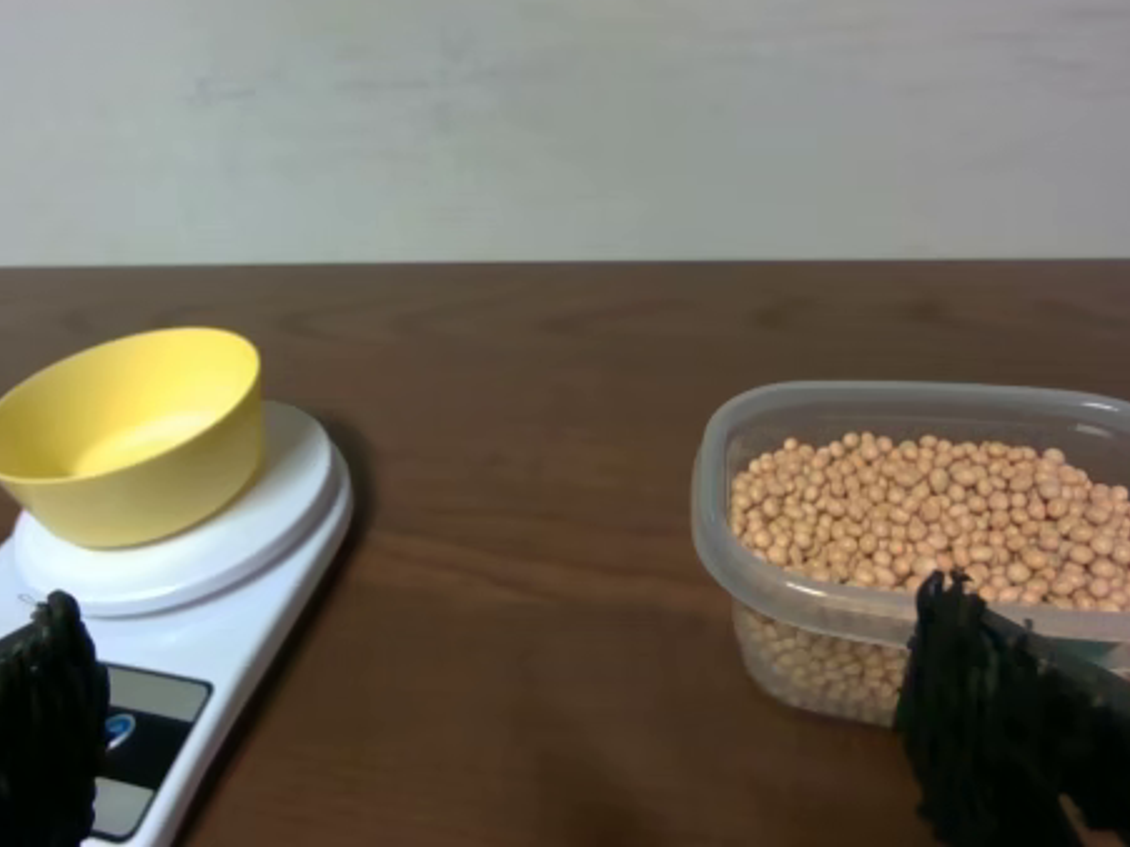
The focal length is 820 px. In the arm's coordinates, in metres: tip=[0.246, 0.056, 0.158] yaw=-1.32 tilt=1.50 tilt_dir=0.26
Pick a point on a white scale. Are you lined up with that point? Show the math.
White scale: pixel (191, 600)
Where the gripper would land if lowered straight down: below the picture
Offset right in the picture ≈ -0.131 m
Offset up in the picture ≈ 0.166 m
Picture right, in the arm's axes = (cos(yaw), sin(yaw)) = (cos(-1.32), sin(-1.32)) = (0.248, -0.969)
Picture up, in the arm's axes = (-sin(yaw), cos(yaw)) = (0.969, 0.248)
Move = offset right × picture right + offset up × picture up = -0.131 × (0.248, -0.969) + 0.166 × (0.969, 0.248) = (0.128, 0.168) m
Goal = tip + move = (0.246, 0.056) + (0.128, 0.168) = (0.374, 0.224) m
Distance to move = √(0.128² + 0.168²) = 0.211 m
Lined up (within 0.02 m)? 0.211 ≥ 0.02, so no
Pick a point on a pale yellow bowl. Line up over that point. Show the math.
Pale yellow bowl: pixel (121, 442)
Where the gripper would land if lowered straight down: below the picture
Offset right in the picture ≈ -0.189 m
Offset up in the picture ≈ 0.256 m
Picture right, in the arm's axes = (cos(yaw), sin(yaw)) = (cos(-1.32), sin(-1.32)) = (0.248, -0.969)
Picture up, in the arm's axes = (-sin(yaw), cos(yaw)) = (0.969, 0.248)
Move = offset right × picture right + offset up × picture up = -0.189 × (0.248, -0.969) + 0.256 × (0.969, 0.248) = (0.201, 0.247) m
Goal = tip + move = (0.246, 0.056) + (0.201, 0.247) = (0.447, 0.303) m
Distance to move = √(0.201² + 0.247²) = 0.318 m
Lined up before the move (within 0.02 m)? 0.318 ≥ 0.02, so no
